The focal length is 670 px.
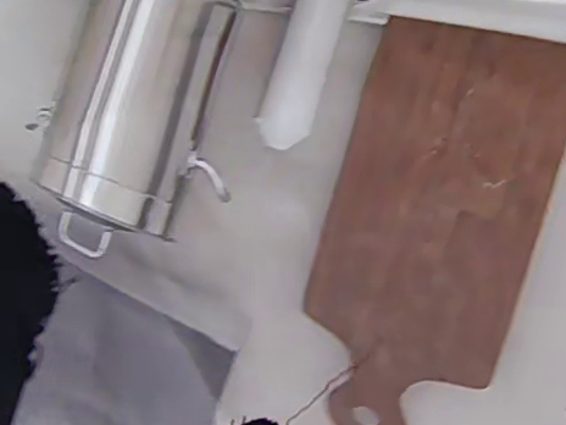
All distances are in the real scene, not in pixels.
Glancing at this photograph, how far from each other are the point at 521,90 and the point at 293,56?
188 mm

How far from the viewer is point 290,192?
0.587 metres

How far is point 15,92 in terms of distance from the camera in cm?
86.3

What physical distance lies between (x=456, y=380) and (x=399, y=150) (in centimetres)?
18.6

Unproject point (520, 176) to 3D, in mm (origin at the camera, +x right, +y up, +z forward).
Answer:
(177, 27, 480)

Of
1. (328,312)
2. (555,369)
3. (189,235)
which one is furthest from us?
(189,235)

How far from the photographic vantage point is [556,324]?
0.466m

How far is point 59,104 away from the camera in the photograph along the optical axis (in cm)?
78.4

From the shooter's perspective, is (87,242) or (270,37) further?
(87,242)

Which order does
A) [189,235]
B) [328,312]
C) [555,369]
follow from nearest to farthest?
1. [555,369]
2. [328,312]
3. [189,235]

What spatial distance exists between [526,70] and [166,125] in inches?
13.44

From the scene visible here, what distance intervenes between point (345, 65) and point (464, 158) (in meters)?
0.130

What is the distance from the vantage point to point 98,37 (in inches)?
29.50

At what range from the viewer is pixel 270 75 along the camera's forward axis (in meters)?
0.603

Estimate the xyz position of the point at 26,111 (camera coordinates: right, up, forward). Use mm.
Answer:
(-308, 121, 849)

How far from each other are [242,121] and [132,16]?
188 millimetres

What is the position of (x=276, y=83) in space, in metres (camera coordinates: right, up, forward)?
(-0.004, 0.108, 0.567)

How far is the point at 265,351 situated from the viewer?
600mm

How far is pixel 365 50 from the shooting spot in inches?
21.60

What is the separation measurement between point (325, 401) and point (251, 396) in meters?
0.076

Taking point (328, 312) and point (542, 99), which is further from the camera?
point (328, 312)

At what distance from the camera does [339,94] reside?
562 millimetres
